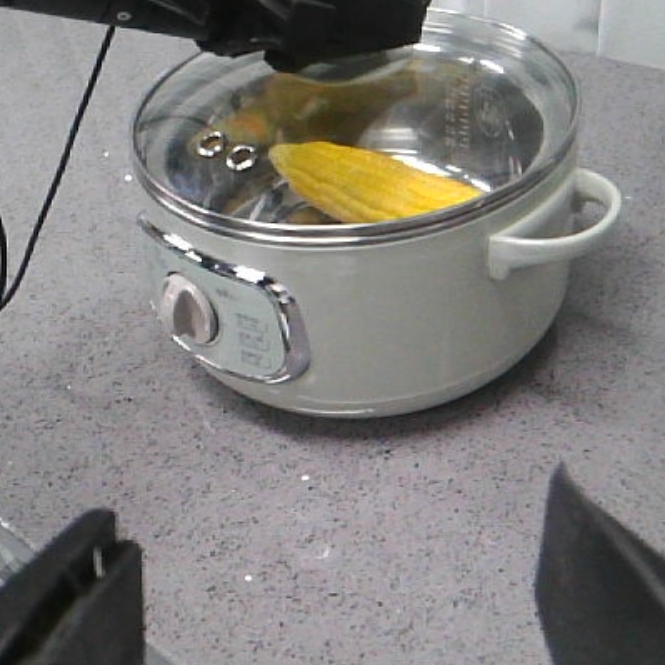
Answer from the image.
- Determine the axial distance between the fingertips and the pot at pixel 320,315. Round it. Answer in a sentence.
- That'd be 26 cm.
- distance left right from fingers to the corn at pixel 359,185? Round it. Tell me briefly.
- 2 cm to the right, more or less.
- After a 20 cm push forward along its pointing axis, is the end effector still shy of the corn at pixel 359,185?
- Yes.
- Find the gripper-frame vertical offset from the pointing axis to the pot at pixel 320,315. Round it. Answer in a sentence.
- Move 5 cm down.
